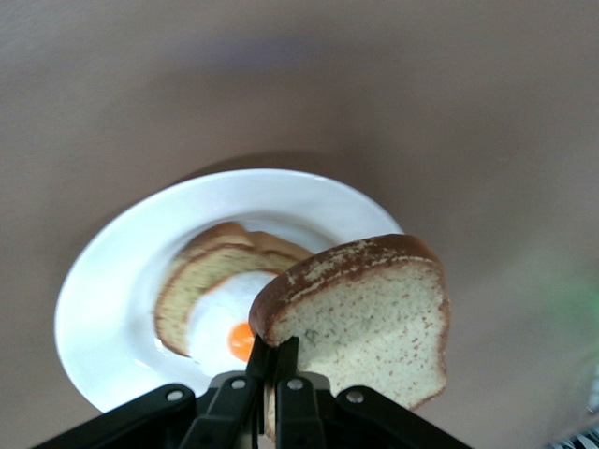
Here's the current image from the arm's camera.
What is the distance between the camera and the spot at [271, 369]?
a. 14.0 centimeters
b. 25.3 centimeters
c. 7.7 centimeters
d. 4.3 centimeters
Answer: a
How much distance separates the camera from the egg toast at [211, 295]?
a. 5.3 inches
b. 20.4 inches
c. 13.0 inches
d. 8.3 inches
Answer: d
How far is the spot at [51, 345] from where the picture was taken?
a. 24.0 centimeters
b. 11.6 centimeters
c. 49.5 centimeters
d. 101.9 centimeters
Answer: a
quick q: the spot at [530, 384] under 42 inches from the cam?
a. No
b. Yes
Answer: b
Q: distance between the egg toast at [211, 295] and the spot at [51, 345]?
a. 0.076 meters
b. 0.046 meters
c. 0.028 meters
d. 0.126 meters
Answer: d
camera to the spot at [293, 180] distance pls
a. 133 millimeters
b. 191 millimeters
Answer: b
